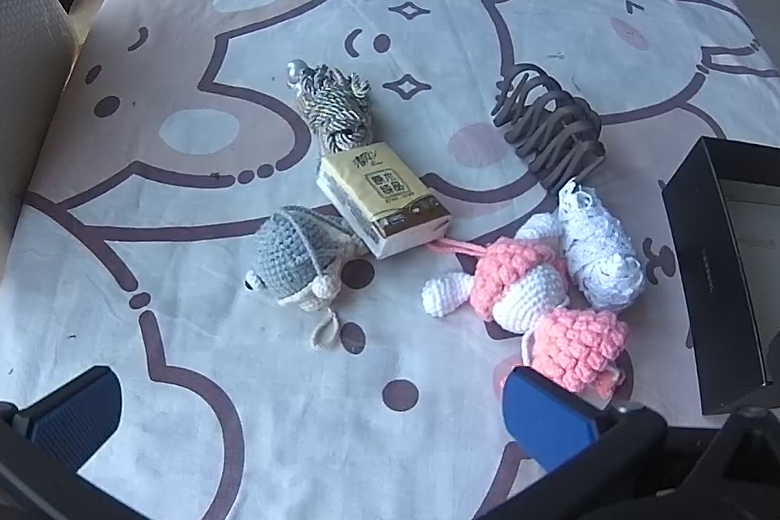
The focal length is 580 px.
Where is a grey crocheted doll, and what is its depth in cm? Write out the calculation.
Pixel: (302, 250)
Edges: (254, 257), (341, 286)
Size in pixels = √((341 - 254)² + (286 - 257)²) = 92 px
Physical size ≈ 5.3 cm
Distance = focal length × physical size / size in pixels = 580 × 5.3 / 92 = 33.4 cm
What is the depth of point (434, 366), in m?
0.341
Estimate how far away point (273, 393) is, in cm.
34.1
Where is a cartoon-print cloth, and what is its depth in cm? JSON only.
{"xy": [177, 142], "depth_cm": 44.5}
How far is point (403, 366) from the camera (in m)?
0.343
